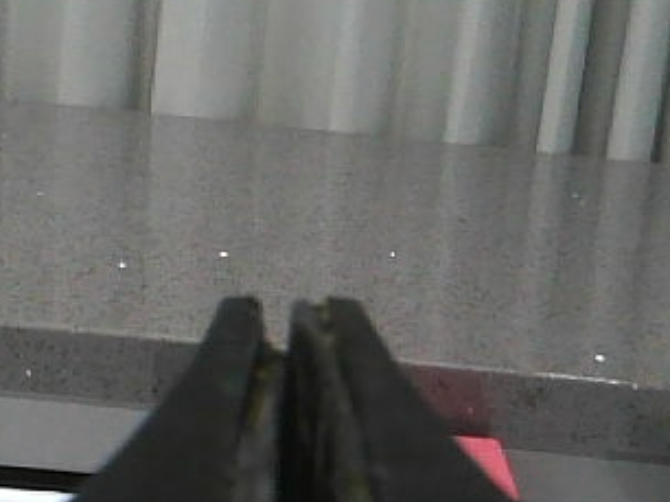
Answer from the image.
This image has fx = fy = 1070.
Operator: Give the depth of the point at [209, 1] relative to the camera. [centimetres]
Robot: 115.4 centimetres
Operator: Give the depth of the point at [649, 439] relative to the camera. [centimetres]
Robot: 61.8 centimetres
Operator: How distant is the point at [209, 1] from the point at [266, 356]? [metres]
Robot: 1.087 metres
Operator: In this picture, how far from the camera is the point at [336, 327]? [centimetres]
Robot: 11.6 centimetres
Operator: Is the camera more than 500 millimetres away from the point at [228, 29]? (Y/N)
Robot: Y
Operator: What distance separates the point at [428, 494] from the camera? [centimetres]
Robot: 8.2 centimetres
